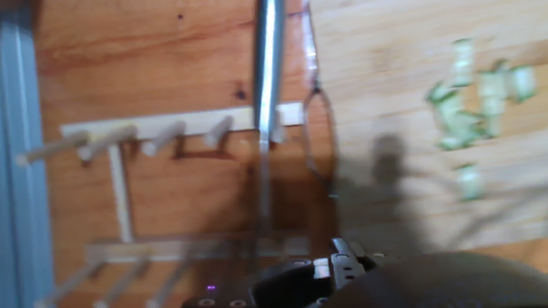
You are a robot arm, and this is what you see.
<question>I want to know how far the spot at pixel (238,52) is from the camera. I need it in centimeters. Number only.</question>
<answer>37.1</answer>
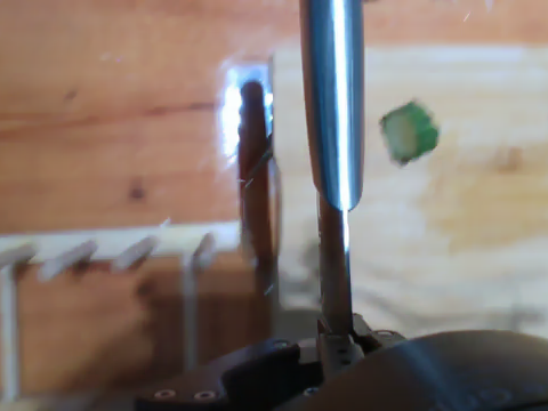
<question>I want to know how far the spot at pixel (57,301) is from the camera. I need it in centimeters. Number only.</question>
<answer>36.3</answer>
